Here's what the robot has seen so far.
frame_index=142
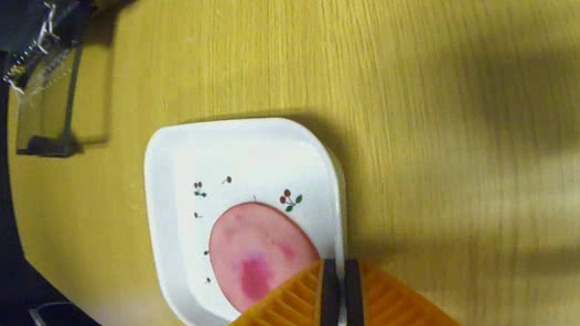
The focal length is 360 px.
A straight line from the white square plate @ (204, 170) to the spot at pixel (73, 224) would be 0.314 m long.
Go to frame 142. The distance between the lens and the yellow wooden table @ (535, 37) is 0.105 m.
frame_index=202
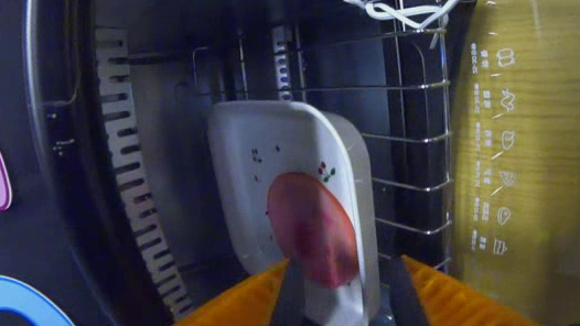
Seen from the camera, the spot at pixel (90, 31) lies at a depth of 0.077 m.
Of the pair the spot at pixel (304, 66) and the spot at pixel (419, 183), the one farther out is the spot at pixel (304, 66).
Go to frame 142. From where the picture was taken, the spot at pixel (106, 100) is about 0.309 m away.
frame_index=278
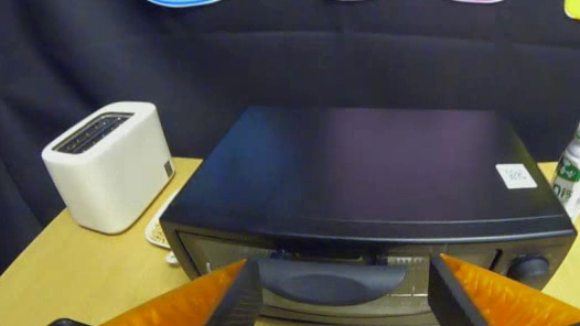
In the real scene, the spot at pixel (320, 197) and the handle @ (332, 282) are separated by 0.080 m, point to point.
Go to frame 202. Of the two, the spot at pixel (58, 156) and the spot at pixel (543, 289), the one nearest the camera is the spot at pixel (58, 156).
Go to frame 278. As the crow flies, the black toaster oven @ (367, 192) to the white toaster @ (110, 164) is 0.377 m.
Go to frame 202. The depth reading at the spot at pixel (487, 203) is 0.188 m.
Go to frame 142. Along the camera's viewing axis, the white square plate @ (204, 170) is 0.217 m out.
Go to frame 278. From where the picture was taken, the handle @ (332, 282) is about 0.225 m away.
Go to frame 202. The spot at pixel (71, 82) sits 0.076 m from the camera.
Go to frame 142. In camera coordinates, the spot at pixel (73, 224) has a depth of 0.406 m.
